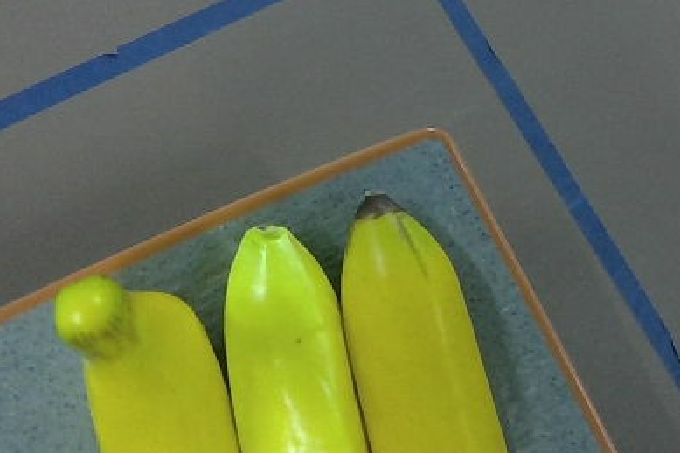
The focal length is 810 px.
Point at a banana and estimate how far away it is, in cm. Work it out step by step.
Position in the image: (158, 392)
Edges: (98, 445), (229, 414)
Span in pixels = √((229 - 98)² + (445 - 414)²) = 135 px
True span ≈ 3.4 cm
Depth = focal length · true span / span in pixels = 810 · 3.4 / 135 = 20.4 cm
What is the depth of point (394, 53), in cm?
33.9
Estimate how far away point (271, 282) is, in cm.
22.8
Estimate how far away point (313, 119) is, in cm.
32.4
